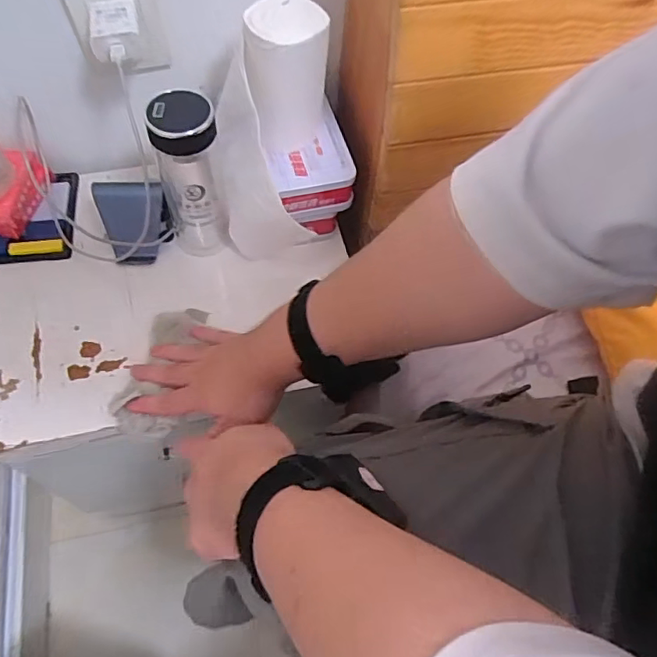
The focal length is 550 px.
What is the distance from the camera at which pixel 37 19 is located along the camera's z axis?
550 mm

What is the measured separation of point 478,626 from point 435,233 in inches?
8.53

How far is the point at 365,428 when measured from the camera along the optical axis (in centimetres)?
48.9

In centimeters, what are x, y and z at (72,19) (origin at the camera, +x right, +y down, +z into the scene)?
(-25.3, -30.6, 53.8)

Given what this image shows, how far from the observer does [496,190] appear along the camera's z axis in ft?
0.993

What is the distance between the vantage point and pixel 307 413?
1.938 ft

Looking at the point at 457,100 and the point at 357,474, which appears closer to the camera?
the point at 357,474

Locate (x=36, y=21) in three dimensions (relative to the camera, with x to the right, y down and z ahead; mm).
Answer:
(-297, -312, 552)

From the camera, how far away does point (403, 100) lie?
0.514 metres

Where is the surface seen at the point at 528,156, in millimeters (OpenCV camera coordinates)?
(107, -92, 296)

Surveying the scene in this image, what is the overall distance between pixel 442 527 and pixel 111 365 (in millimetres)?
377

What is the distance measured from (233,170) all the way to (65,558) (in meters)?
0.759

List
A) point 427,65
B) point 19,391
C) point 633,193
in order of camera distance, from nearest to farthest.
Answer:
point 633,193 < point 427,65 < point 19,391

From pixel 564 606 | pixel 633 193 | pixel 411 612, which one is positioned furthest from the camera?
pixel 564 606

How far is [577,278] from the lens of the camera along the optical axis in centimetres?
29.5

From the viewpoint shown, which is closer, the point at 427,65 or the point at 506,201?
the point at 506,201

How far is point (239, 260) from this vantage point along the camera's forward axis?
2.106ft

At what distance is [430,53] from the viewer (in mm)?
488

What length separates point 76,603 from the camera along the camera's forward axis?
36.06 inches

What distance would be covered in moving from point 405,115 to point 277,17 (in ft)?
0.485

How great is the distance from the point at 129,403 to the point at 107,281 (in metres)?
0.166

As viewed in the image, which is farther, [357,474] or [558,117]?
[357,474]

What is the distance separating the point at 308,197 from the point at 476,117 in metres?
0.187
